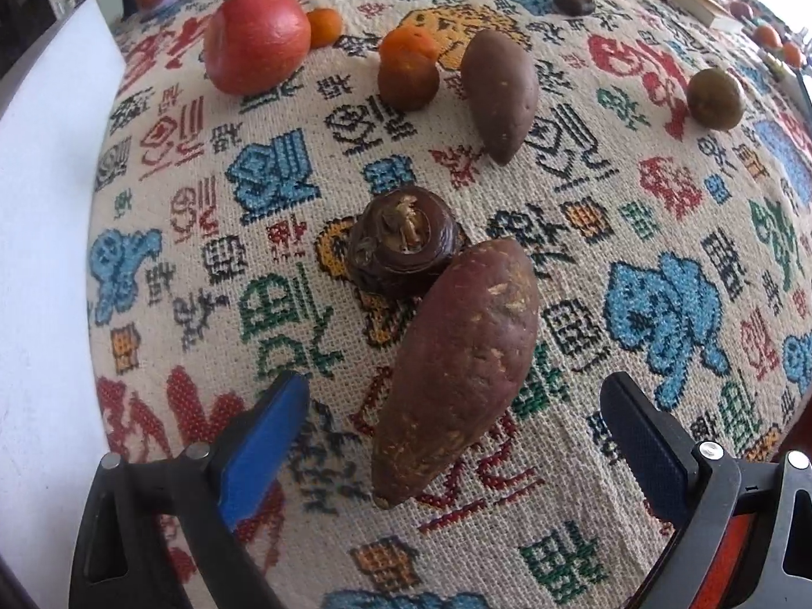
| width of the reddish-brown sweet potato located at (x=469, y=342) in scene | 3.5 cm |
| more distant of the dark brown fruit located at (x=714, y=93) / the red pomegranate located at (x=256, y=38) | the dark brown fruit |
